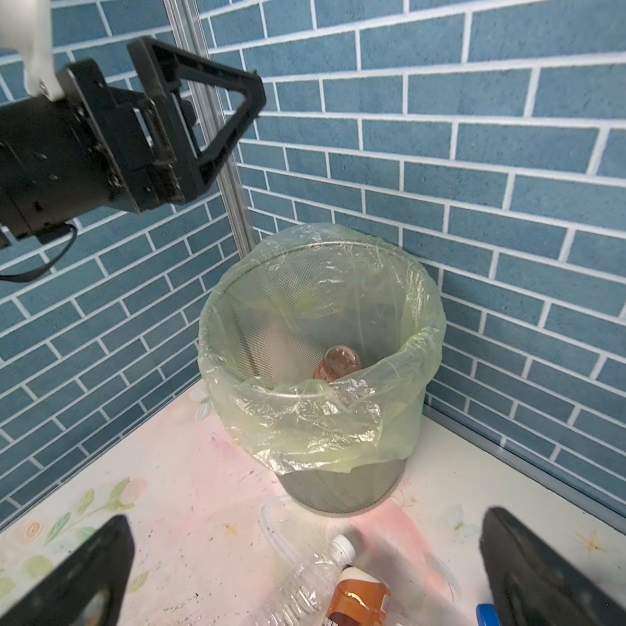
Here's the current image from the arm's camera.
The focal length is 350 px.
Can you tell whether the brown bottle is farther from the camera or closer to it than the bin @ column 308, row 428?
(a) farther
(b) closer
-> a
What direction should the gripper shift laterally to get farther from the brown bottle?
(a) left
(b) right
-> a
